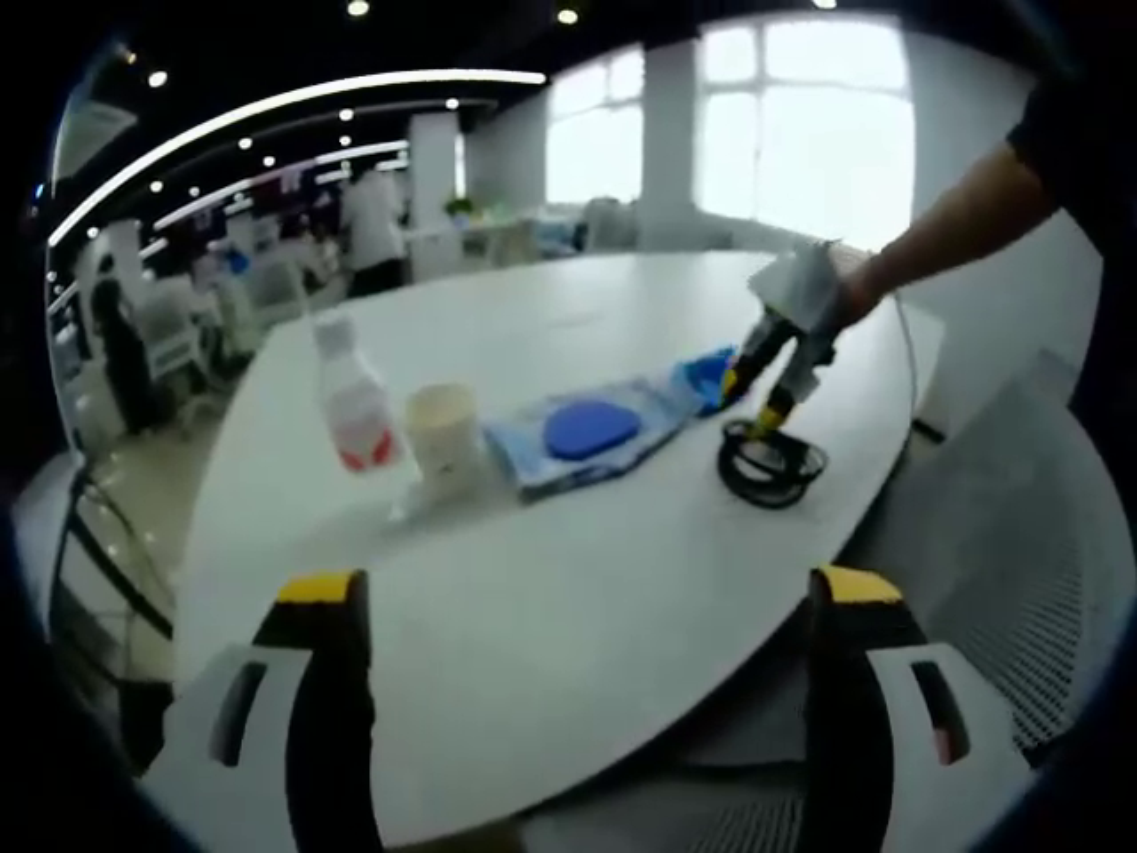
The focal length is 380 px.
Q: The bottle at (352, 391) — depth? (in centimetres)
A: roughly 22.9 centimetres
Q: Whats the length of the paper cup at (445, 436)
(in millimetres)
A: roughly 100 millimetres
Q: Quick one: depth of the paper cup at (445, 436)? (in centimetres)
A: roughly 28.4 centimetres
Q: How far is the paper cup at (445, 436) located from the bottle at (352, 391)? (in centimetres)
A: roughly 8.3 centimetres
